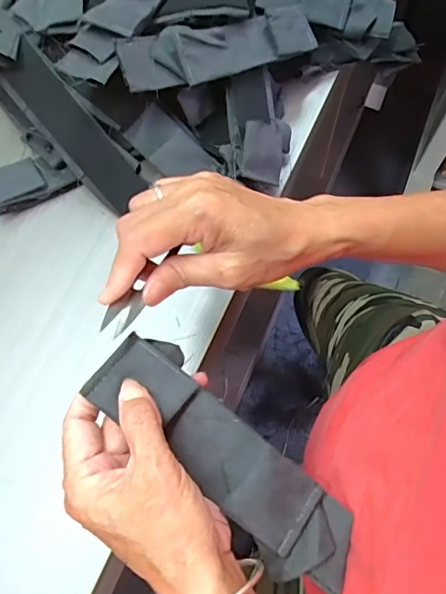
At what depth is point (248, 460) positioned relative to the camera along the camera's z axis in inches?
11.14

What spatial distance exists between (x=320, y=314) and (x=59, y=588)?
46.4 centimetres

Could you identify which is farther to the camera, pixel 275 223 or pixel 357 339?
pixel 357 339

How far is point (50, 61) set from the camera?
45.7 centimetres

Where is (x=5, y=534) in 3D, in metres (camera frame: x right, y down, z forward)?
(-0.172, 0.189, 0.392)

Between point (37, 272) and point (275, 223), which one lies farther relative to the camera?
point (37, 272)

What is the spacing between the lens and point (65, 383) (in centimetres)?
43.2

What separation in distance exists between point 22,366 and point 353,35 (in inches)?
18.72

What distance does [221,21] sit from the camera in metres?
0.439

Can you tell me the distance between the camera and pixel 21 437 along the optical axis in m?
0.423

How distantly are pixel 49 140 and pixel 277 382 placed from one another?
2.720 ft

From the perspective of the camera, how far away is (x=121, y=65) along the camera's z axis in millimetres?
406

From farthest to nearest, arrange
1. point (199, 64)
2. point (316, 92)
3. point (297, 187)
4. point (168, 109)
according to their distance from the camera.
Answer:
point (297, 187)
point (316, 92)
point (168, 109)
point (199, 64)

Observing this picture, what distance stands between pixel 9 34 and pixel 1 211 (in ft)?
0.531

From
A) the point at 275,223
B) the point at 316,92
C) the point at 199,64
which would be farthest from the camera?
the point at 316,92

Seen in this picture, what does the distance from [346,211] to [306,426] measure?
88.4 cm

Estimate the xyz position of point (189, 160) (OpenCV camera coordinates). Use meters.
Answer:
(-0.031, -0.128, 0.446)

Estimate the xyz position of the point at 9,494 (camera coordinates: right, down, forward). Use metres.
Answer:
(-0.174, 0.162, 0.403)

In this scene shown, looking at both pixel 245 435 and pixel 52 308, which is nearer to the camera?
pixel 245 435

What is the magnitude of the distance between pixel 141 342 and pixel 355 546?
0.175 meters

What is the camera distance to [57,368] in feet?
1.435

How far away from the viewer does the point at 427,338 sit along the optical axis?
1.117 ft

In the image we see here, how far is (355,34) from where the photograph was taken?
1.633 ft
